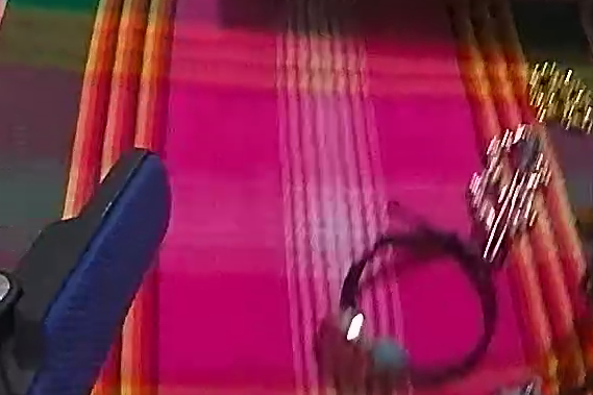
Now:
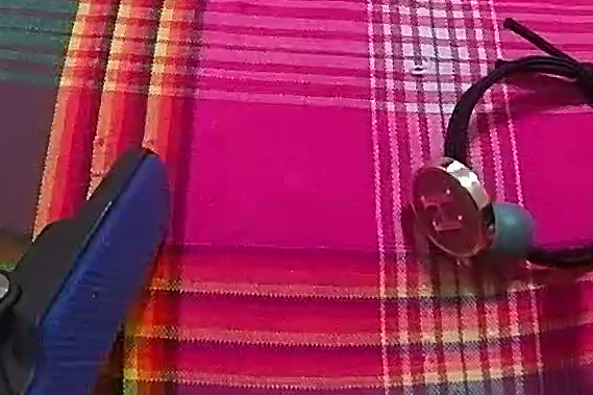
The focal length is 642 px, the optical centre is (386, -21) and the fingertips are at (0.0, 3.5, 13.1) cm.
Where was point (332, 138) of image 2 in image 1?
[259, 297]
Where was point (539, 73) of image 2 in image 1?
[415, 242]
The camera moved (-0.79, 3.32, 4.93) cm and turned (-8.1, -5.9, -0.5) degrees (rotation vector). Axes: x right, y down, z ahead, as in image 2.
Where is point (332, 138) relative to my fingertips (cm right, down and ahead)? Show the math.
Match in image 1: (259, 297)
Lens distortion: too large to triangulate
Estimated depth ~ 13.3 cm
Right of the camera = (x - centre x) * depth / focal length = (332 - 386) * 13.3 / 642 = -1.1 cm
Down from the camera = (y - centre y) * depth / focal length = (138 - (-21)) * 13.3 / 642 = 3.3 cm
Offset = (right, down, depth) - fingertips = (-1.1, 3.3, 13.3) - (0.0, 3.5, 13.1) = (-1.1, -0.2, 0.2) cm
Is that point where the fingertips would close? yes
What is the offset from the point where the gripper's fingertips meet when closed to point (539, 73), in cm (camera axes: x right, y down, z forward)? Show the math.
Match in image 1: (415, 242)
Lens distortion: too large to triangulate
Estimated depth ~ 15.2 cm
Right of the camera = (x - centre x) * depth / focal length = (539 - 386) * 15.2 / 642 = 3.6 cm
Down from the camera = (y - centre y) * depth / focal length = (73 - (-21)) * 15.2 / 642 = 2.2 cm
Offset = (right, down, depth) - fingertips = (3.6, 2.2, 15.2) - (0.0, 3.5, 13.1) = (3.6, -1.3, 2.1) cm
Is that point where the fingertips would close? no
